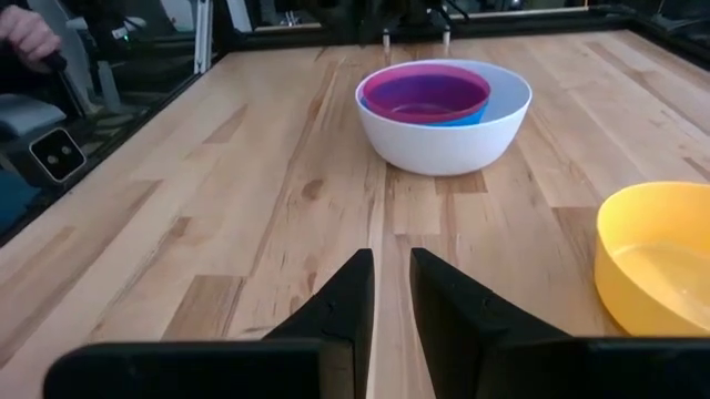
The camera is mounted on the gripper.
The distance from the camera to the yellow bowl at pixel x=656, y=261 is 9.3 in.
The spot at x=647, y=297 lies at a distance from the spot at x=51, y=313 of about 14.2 in.
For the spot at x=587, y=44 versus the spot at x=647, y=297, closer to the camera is the spot at x=647, y=297.
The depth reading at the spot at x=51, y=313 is 9.7 in.
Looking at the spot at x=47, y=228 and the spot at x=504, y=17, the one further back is the spot at x=504, y=17.
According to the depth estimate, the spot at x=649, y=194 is 9.1 in from the camera.
